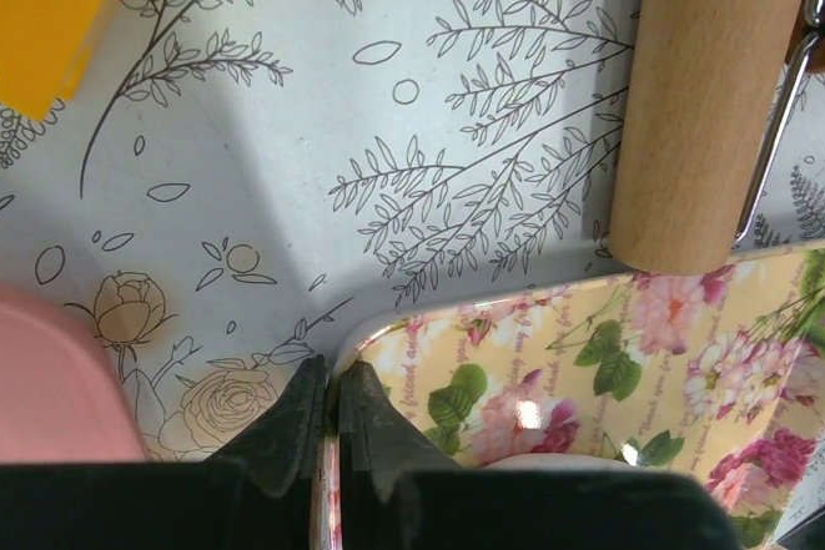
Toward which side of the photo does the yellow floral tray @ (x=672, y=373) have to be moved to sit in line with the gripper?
left
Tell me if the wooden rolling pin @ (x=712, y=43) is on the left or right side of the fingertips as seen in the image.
right
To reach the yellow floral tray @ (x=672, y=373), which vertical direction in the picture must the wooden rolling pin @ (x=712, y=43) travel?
down
